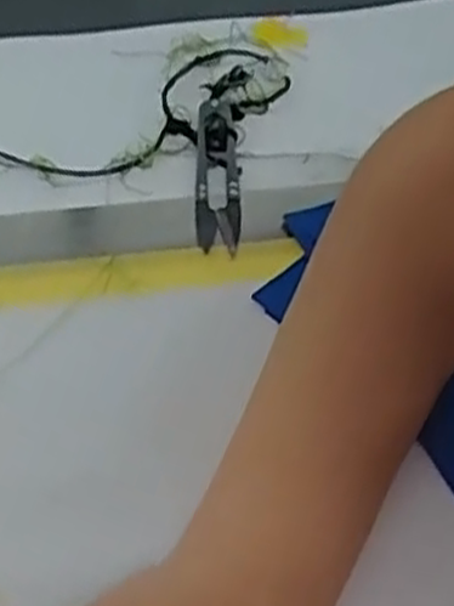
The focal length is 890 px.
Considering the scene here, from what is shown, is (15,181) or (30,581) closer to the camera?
(30,581)

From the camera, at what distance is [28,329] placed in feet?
1.293

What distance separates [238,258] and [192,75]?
0.412 ft

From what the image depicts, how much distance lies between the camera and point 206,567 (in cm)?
28.2

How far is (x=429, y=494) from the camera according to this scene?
1.167 ft

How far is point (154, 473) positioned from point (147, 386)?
41 mm

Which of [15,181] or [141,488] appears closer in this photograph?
[141,488]

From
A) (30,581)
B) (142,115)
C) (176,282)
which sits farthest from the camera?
(142,115)

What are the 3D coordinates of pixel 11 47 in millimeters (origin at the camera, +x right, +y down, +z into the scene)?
(-123, -142, 524)

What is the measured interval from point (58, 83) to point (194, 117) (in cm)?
8.2

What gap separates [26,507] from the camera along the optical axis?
34.2 cm

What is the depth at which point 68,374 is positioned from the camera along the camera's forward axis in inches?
14.94

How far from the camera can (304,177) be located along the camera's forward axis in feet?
1.550

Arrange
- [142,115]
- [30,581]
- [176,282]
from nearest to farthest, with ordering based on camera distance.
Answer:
[30,581], [176,282], [142,115]

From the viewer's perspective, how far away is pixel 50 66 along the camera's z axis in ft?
1.688

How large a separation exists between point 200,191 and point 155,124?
54mm

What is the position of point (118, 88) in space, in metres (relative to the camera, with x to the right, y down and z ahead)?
(-0.059, -0.114, 0.499)

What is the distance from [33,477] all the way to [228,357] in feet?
0.338

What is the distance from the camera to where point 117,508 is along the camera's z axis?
1.138 ft

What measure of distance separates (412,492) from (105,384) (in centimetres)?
13.6

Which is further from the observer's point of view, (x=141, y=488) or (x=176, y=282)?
(x=176, y=282)

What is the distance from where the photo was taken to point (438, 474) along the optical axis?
35.7cm

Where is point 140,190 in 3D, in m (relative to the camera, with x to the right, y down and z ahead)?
(-0.044, -0.056, 0.460)
